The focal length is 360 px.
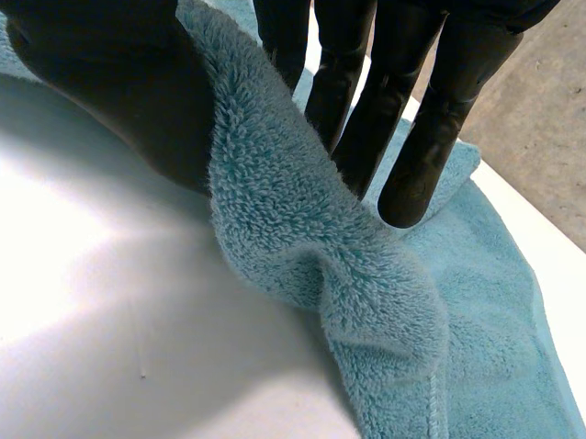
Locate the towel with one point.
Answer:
[303, 238]

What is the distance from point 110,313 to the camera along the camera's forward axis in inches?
5.29

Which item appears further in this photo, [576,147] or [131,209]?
[576,147]

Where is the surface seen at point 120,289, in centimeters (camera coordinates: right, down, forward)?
(-6.8, 2.8, 14.1)

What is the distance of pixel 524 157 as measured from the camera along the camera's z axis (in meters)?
0.565

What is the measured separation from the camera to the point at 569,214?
21.23 inches

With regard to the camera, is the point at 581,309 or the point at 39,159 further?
the point at 581,309

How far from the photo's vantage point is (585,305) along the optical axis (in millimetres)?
428

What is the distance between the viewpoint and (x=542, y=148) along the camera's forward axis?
548 mm

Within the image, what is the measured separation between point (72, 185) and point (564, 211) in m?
0.635

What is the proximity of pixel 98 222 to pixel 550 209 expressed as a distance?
24.54 inches

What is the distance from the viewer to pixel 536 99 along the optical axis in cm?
54.2

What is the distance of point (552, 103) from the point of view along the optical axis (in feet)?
1.742

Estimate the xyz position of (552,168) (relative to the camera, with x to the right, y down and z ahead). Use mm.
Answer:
(392, -77, 544)

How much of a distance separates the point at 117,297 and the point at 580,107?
0.633 meters

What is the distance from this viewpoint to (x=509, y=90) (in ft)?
1.849

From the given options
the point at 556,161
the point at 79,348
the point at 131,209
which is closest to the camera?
the point at 79,348

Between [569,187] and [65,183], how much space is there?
63.4cm
